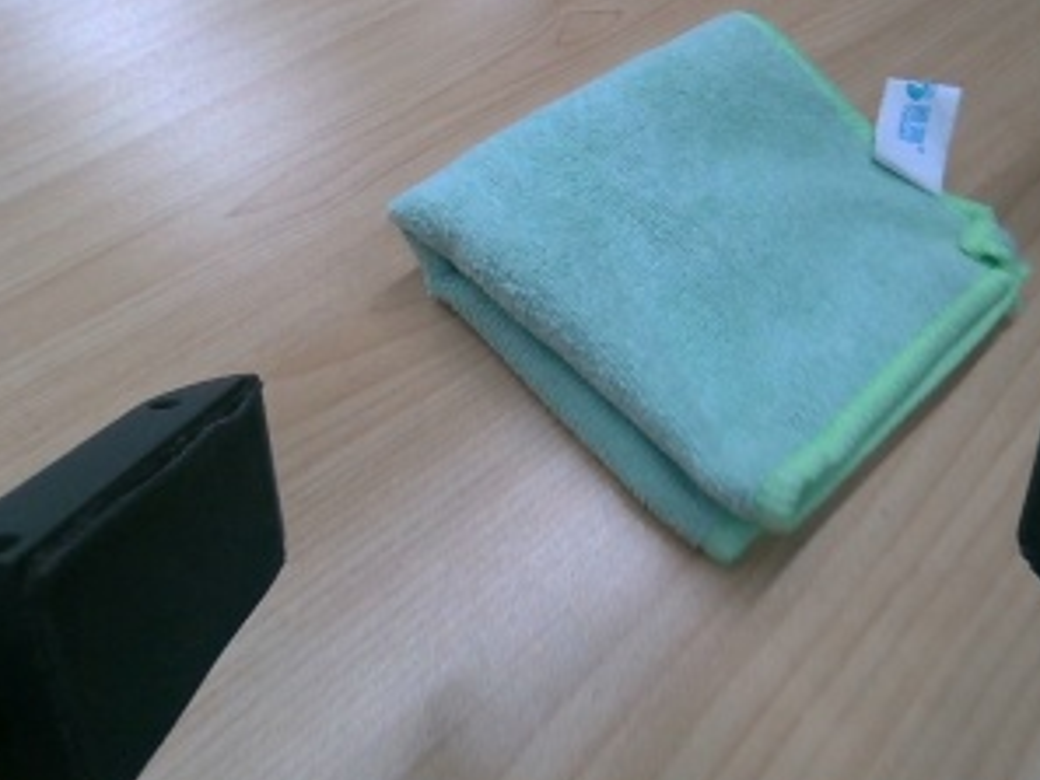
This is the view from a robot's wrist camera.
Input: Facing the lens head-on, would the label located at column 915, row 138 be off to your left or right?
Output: left
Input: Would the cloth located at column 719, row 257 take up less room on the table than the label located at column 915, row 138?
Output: no
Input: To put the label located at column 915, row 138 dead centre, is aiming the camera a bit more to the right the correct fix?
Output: yes
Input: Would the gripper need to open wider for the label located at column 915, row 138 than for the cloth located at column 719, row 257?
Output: no
